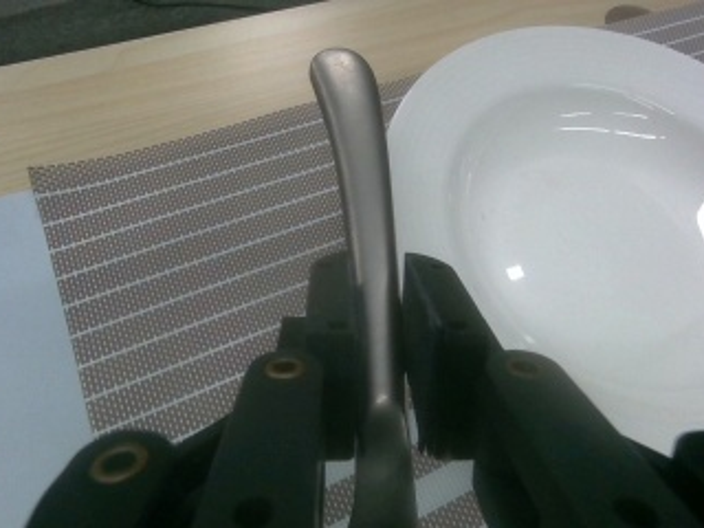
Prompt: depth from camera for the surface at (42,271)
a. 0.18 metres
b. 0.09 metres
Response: a

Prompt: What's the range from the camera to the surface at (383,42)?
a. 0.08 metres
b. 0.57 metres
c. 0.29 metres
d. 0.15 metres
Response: c

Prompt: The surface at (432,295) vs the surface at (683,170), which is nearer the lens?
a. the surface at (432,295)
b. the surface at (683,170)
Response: a

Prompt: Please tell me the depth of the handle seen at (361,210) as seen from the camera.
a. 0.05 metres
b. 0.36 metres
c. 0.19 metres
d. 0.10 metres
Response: d

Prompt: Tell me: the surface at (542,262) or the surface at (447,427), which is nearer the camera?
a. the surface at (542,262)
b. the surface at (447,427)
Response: b

